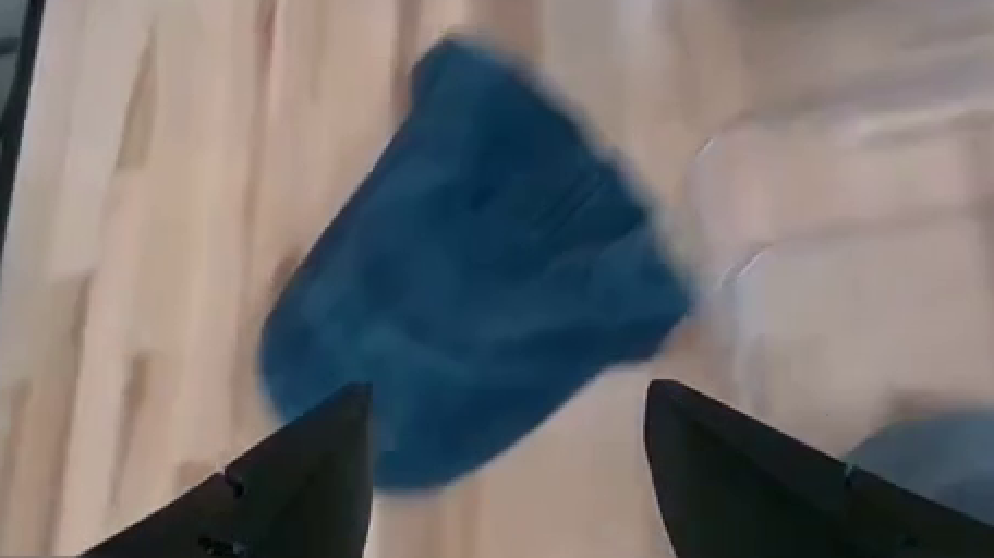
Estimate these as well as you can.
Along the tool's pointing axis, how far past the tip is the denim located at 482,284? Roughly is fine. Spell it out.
Two hundred sixteen millimetres.
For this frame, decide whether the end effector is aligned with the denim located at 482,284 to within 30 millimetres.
No.
